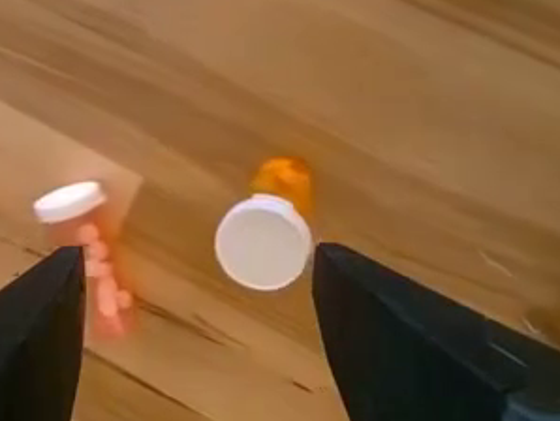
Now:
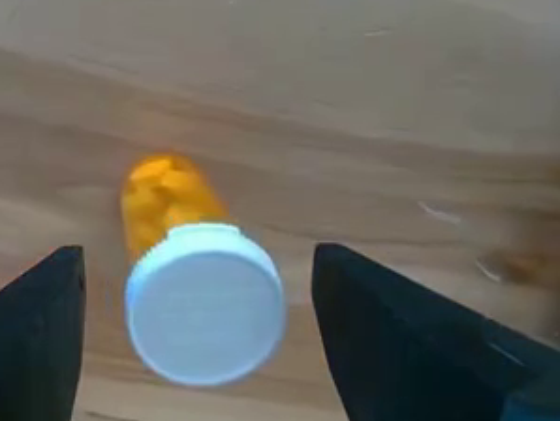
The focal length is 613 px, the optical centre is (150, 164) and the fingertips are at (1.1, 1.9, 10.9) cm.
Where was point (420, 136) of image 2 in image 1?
[491, 201]
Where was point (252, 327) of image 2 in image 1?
[283, 260]
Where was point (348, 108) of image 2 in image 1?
[437, 164]
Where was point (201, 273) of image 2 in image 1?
[262, 221]
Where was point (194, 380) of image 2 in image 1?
[252, 285]
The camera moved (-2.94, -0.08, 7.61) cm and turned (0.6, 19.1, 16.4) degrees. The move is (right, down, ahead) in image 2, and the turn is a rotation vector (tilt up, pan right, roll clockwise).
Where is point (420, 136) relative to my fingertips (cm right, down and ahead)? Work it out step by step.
Match in image 1: (491, 201)
Lens distortion: small
With the camera's turn undone = (491, 201) rotated by (-0.6, -19.1, -16.4) degrees = (258, 143)
Parallax in x = 258 - 420 = -162 px
Pixels from centre = 258 - 150 = 108 px
Depth = (focal length × move right - pixels from centre × move ahead) / parallax = (613 × (-2.94) - 108 × 7.61) / (-162) = (-1802.22 - 821.88) / (-162) = -2624.1 / (-162) = 16.2 cm
Right of the camera = (x - centre x) × depth / focal length = (420 - 150) × 16.2 / 613 = 7.1 cm
Down from the camera = (y - centre y) × depth / focal length = (136 - 164) × 16.2 / 613 = -0.7 cm
From the fingertips = (right, down, depth) - fingertips = (7.1, -0.7, 16.2) - (1.1, 1.9, 10.9) = (6.0, -2.6, 5.3) cm
Is that point where the fingertips would close? no
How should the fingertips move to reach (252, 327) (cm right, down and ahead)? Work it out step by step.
Match in image 1: (283, 260)
Lens distortion: small
With the camera's turn undone = (283, 260) rotated by (-0.6, -19.1, -16.4) degrees = (101, 253)
Parallax in x = 101 - 252 = -151 px
Pixels from centre = 101 - 150 = -49 px
Depth = (focal length × move right - pixels from centre × move ahead) / parallax = (613 × (-2.94) - (-49) × 7.61) / (-151) = (-1802.22 - (-372.89)) / (-151) = -1429.33 / (-151) = 9.5 cm
Right of the camera = (x - centre x) × depth / focal length = (252 - 150) × 9.5 / 613 = 1.6 cm
Down from the camera = (y - centre y) × depth / focal length = (327 - 164) × 9.5 / 613 = 2.5 cm
From the fingertips = (right, down, depth) - fingertips = (1.6, 2.5, 9.5) - (1.1, 1.9, 10.9) = (0.5, 0.6, -1.4) cm
Is that point where the fingertips would close? yes
